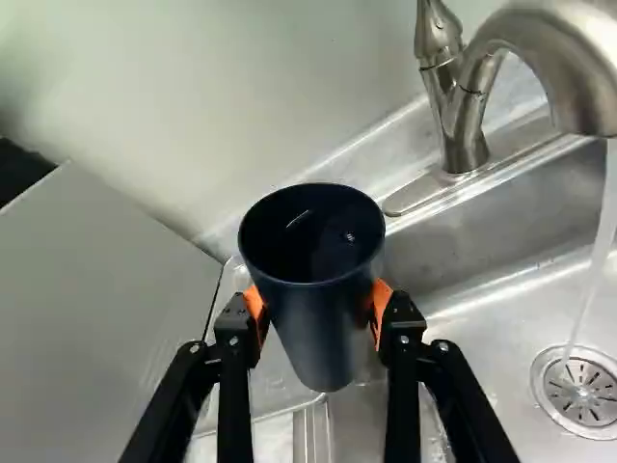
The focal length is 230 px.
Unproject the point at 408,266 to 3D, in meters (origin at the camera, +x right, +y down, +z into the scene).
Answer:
(0.154, 0.044, 0.388)

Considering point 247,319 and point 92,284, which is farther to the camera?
point 92,284

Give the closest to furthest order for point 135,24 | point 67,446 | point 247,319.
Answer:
point 247,319
point 67,446
point 135,24

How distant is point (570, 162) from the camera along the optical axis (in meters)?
0.284

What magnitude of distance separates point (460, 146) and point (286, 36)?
0.888 feet

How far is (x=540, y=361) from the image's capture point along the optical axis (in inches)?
12.51

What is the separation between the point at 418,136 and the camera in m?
0.381

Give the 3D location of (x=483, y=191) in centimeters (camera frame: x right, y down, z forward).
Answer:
(22.7, -6.7, 31.1)

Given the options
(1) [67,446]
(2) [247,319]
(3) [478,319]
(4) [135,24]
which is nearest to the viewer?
(2) [247,319]

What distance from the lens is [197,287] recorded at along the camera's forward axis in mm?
420

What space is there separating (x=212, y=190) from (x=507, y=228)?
1.670 ft

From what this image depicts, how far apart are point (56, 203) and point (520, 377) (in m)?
0.672

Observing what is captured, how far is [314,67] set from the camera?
0.329 meters

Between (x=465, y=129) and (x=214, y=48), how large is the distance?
341mm

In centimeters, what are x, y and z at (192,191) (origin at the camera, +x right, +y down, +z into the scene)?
(-24.3, -9.6, 44.9)

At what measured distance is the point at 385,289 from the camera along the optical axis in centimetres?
15.6

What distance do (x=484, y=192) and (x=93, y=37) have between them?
22.14 inches

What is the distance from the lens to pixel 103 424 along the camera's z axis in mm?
240

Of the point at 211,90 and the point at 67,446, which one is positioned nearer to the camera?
the point at 67,446

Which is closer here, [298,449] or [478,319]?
[298,449]

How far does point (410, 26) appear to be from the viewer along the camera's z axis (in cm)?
30.5

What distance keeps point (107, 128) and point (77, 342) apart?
1.063 ft

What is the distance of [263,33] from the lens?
30.1cm
